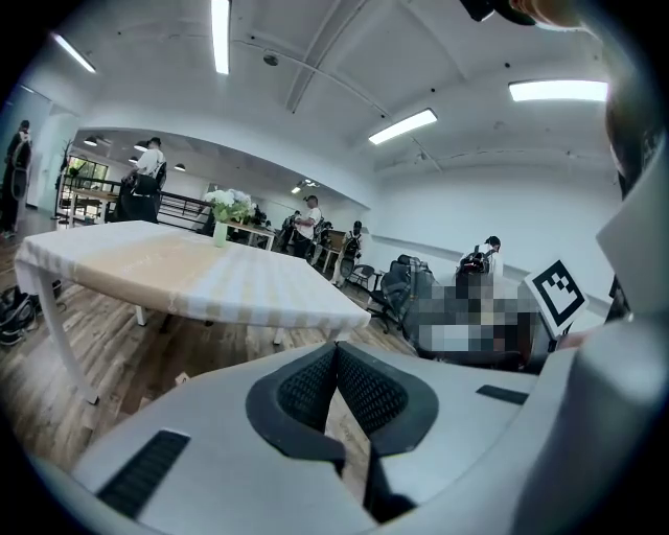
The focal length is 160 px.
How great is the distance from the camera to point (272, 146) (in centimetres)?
274.3

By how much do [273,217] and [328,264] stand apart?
366.1 cm

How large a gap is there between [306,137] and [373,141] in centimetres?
161.1

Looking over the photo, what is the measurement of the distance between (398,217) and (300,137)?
2.982 meters

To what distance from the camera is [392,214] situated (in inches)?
150.32

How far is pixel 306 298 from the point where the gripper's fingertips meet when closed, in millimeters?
416

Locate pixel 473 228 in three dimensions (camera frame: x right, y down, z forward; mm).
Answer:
(2430, -678, 2231)

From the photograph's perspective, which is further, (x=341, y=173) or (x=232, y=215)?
(x=341, y=173)

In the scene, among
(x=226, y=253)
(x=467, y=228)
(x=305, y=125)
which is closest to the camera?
(x=226, y=253)

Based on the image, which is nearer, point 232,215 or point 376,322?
point 232,215

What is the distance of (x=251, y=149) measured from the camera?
2568 mm

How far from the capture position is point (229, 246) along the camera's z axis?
85.5cm

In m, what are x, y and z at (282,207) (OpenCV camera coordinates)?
(-2.378, -2.713, 6.790)

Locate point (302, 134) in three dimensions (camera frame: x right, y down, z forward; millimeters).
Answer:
(-728, -2996, 2926)

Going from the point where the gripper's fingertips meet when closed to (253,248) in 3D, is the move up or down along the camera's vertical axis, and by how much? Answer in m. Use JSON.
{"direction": "up", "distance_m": 0.184}

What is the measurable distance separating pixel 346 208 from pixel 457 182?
3546 mm

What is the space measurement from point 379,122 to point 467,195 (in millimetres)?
2210

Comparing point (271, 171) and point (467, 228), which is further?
point (271, 171)

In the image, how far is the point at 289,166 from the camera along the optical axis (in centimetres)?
302.1

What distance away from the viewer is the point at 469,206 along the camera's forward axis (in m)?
2.286

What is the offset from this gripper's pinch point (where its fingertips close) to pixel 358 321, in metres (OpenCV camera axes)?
(0.070, 0.132, 0.407)

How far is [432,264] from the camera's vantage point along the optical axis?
2901 millimetres

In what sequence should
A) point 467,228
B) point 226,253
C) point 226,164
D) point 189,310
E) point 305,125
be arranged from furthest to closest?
point 226,164, point 305,125, point 467,228, point 226,253, point 189,310

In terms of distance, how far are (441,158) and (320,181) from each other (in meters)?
2.650

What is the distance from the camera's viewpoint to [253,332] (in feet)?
4.328

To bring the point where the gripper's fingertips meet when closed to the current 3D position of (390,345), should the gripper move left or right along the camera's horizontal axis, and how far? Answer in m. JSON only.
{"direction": "right", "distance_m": 0.731}

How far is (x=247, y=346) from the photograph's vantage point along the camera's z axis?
112.8 centimetres
